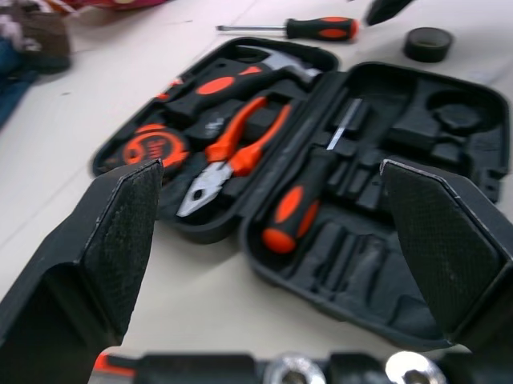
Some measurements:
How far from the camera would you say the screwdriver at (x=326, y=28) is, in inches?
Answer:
15.2 in
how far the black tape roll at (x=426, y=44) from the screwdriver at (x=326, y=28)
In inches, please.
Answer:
4.6 in
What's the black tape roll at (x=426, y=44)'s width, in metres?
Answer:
0.048 m
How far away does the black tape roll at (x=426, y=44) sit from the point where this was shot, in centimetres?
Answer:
35.2 cm
